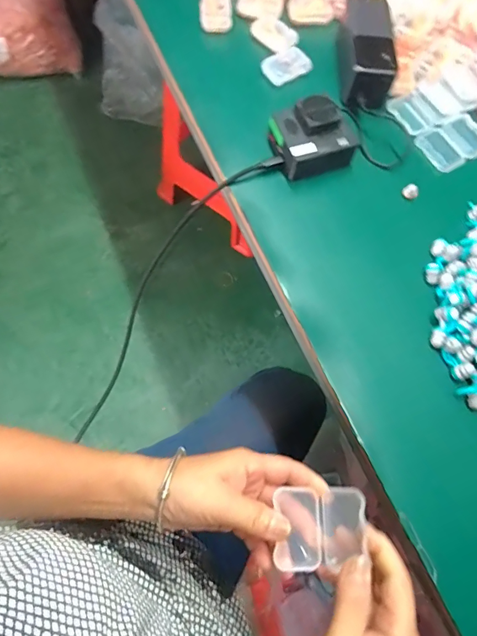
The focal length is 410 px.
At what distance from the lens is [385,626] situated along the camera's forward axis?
0.867ft

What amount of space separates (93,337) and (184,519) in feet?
2.990

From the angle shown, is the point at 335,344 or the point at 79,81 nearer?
the point at 335,344

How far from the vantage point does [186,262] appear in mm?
1228

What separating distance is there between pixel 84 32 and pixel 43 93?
24.5cm

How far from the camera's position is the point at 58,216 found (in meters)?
1.259

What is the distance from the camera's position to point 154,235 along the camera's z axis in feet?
3.986

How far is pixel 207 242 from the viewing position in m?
1.229

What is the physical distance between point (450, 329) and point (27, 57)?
1559 millimetres

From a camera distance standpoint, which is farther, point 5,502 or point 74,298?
point 74,298

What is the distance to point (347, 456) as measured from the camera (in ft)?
2.300

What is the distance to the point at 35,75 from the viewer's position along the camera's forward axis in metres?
1.412

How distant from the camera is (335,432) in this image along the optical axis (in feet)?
2.425

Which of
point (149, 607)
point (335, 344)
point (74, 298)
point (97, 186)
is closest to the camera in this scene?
point (149, 607)

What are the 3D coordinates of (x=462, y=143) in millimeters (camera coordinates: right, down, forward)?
(263, -205, 486)

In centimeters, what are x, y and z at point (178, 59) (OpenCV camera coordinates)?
(-8.0, -34.4, 55.1)

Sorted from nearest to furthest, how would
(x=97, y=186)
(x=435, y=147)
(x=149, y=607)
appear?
(x=149, y=607)
(x=435, y=147)
(x=97, y=186)

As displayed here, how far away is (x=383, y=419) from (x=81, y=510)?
0.867 feet

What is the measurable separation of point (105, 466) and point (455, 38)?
645 millimetres

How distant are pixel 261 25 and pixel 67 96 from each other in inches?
44.11

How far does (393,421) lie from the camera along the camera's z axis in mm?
374

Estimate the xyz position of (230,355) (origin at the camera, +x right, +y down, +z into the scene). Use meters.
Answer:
(-0.022, 0.101, 1.127)
